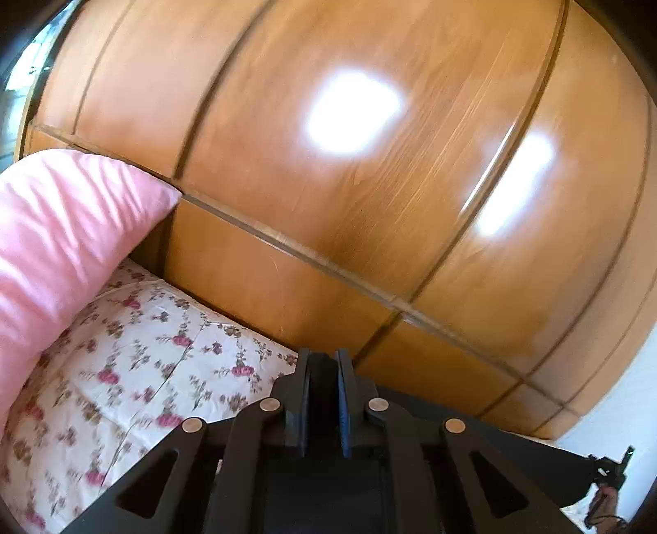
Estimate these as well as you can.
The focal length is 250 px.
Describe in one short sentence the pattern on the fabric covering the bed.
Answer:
It has small pinkish flowers and leafy sprigs on a pale background.
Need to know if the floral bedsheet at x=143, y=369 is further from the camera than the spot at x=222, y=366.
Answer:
no
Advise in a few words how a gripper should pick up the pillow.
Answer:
Pinch a corner gently and lift.
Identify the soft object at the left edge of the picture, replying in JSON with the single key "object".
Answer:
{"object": "pillow"}
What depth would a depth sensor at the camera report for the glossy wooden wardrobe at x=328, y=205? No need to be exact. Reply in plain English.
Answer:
From the lens, the glossy wooden wardrobe at x=328, y=205 is about 12 inches away.
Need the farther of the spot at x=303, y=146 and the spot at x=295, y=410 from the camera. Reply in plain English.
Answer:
Out of the spot at x=303, y=146 and the spot at x=295, y=410, the one further from the camera is the spot at x=303, y=146.
